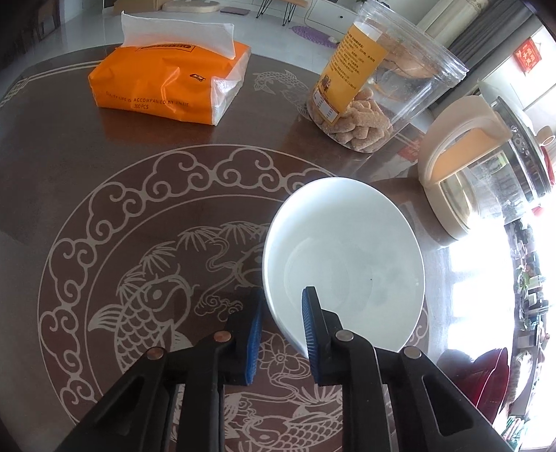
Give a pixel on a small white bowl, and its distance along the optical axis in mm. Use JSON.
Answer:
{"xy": [343, 265], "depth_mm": 161}

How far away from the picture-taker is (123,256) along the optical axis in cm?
12.6

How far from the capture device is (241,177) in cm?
17.5

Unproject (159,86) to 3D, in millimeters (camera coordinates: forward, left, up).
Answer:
(143, 101, 119)

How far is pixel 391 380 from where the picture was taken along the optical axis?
0.06m

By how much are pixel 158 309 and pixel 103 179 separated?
112 mm

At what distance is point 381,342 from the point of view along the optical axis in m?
0.11

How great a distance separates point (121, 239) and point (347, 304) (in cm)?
17.1

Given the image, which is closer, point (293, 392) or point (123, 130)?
point (293, 392)

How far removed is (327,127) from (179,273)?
193mm

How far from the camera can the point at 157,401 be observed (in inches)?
1.74

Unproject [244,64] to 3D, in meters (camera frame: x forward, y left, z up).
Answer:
(0.167, 0.032, 0.152)

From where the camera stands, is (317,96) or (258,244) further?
(317,96)

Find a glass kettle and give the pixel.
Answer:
[486,161]

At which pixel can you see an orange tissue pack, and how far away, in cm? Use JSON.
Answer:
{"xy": [171, 83], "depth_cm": 14.4}

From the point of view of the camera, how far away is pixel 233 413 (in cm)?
11.1

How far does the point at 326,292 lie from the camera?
0.506 feet

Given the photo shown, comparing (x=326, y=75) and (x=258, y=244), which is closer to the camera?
(x=258, y=244)

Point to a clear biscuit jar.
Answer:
(381, 81)

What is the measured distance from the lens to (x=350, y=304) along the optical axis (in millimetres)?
153

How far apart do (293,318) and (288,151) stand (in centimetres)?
14.4
